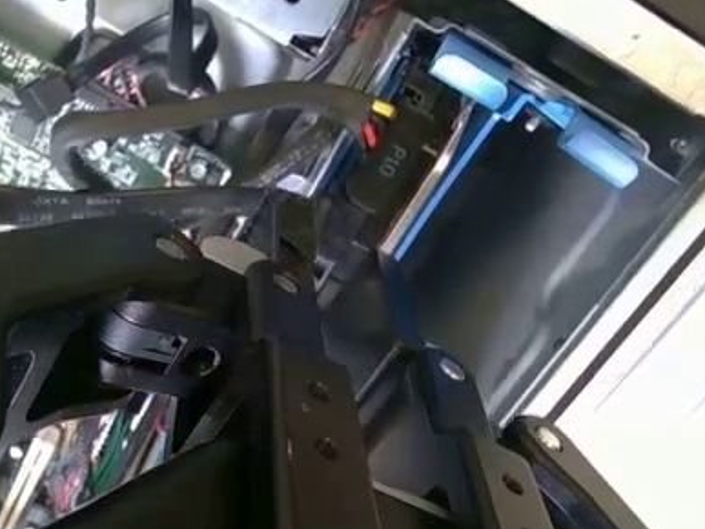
Query: What's the distance to the spot at pixel (x=536, y=212) from the camera position, in mm?
Result: Around 233 millimeters.
Query: How far is the black connector at (x=379, y=155) to the spot at pixel (x=600, y=325), in mm?
Result: Around 61 millimeters.
